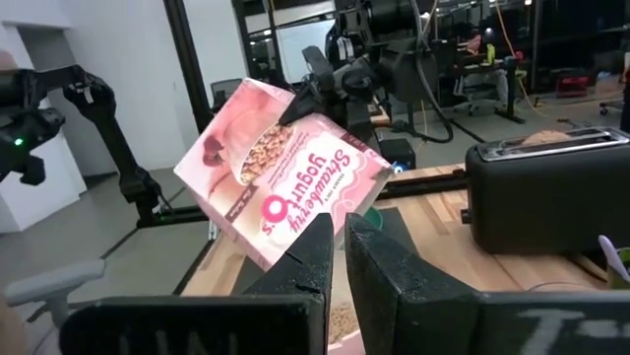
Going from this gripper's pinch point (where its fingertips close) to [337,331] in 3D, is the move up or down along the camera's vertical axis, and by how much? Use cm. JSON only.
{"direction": "down", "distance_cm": 20.1}

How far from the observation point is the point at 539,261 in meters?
0.54

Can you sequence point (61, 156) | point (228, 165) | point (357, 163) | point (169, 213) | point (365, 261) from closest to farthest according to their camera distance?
point (365, 261)
point (357, 163)
point (228, 165)
point (169, 213)
point (61, 156)

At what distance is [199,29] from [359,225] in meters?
4.23

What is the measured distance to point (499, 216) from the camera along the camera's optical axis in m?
0.53

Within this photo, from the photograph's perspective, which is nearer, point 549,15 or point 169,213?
point 169,213

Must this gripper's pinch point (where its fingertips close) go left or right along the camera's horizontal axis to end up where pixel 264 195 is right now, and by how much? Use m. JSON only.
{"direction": "left", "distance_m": 0.081}

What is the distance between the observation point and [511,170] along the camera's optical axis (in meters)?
0.50

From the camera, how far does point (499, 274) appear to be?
0.53 meters

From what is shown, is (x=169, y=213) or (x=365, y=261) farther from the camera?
(x=169, y=213)

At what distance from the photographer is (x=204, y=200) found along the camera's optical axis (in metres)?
0.49

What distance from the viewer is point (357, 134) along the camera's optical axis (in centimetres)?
46.1

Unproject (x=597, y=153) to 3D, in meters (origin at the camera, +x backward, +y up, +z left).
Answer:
(-0.466, 0.031, -0.416)

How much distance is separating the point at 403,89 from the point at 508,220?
30.2 cm

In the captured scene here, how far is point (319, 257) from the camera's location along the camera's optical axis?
74 millimetres

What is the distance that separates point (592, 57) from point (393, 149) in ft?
12.38

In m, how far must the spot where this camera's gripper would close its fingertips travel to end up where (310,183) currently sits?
0.34

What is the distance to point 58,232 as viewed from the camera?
311.7 cm

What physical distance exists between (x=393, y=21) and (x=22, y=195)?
168.36 inches

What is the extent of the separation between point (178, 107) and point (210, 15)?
1.21 meters

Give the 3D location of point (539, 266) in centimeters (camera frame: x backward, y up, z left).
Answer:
(-52.5, -15.2, -37.5)

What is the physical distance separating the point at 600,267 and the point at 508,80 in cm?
415.9

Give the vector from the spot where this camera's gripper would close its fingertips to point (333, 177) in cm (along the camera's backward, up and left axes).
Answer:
(-33.0, 1.4, -1.7)

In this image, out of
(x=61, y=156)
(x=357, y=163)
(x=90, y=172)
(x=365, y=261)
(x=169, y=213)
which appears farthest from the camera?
(x=90, y=172)

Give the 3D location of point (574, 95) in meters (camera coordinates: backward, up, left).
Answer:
(-4.287, 1.068, -3.525)

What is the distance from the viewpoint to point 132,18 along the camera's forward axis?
152.01 inches

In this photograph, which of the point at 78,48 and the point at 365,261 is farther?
the point at 78,48
